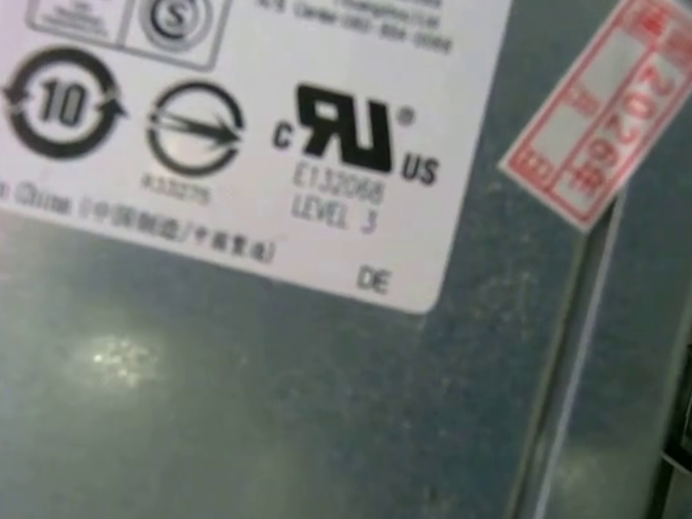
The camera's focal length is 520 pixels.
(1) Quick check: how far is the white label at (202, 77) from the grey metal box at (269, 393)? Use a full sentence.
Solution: The grey metal box at (269, 393) lies at a distance from the white label at (202, 77) of about 2.0 cm.
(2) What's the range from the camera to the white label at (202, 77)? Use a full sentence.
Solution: From the lens, the white label at (202, 77) is about 3.2 cm away.
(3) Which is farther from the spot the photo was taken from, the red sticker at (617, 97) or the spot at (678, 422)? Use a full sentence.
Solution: Depth comparison of the red sticker at (617, 97) and the spot at (678, 422): the farther is the spot at (678, 422).
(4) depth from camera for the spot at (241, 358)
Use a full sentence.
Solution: The z-distance from the camera to the spot at (241, 358) is 3.2 cm.
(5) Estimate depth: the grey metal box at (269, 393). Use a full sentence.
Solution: Seen from the camera, the grey metal box at (269, 393) lies at a depth of 3.2 cm.
